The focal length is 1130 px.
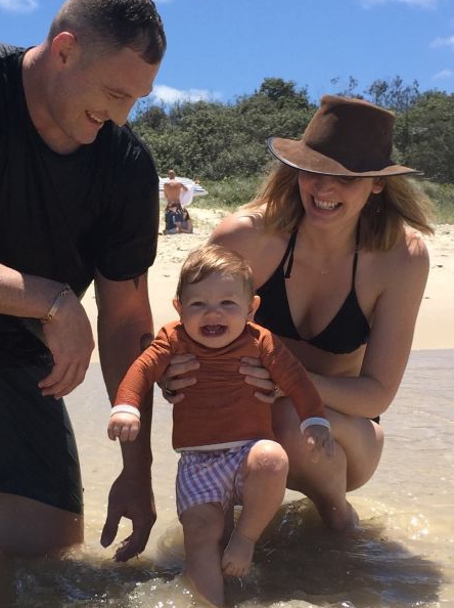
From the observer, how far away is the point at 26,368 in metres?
3.33

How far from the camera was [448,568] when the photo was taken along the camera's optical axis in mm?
3036

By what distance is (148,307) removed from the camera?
3261 millimetres

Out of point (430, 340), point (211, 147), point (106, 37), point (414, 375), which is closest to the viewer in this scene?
point (106, 37)

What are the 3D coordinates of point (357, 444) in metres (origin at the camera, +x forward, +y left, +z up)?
(3.24, -0.36, -0.39)

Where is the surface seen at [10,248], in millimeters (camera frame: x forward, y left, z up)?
(3042, 588, 152)

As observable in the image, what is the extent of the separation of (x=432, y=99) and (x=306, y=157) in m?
34.8

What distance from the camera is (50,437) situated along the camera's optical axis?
11.0 feet

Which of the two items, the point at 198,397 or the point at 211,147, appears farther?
the point at 211,147

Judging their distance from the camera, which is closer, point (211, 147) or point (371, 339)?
point (371, 339)

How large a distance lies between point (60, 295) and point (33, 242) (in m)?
0.37

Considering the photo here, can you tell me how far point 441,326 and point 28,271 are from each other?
479cm

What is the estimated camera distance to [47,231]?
3.07m

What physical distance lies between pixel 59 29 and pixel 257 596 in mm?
1493

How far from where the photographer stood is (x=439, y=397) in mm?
5288

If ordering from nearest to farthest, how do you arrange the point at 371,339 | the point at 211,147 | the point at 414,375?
the point at 371,339
the point at 414,375
the point at 211,147

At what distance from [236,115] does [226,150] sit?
5.24 meters

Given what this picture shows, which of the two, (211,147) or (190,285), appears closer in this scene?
(190,285)

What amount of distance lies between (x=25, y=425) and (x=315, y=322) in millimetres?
907

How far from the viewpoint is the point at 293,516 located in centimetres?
351

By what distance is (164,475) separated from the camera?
13.6 feet

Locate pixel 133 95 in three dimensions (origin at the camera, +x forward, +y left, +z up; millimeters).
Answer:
(2844, 237, 528)

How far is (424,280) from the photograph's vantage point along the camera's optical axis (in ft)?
10.5
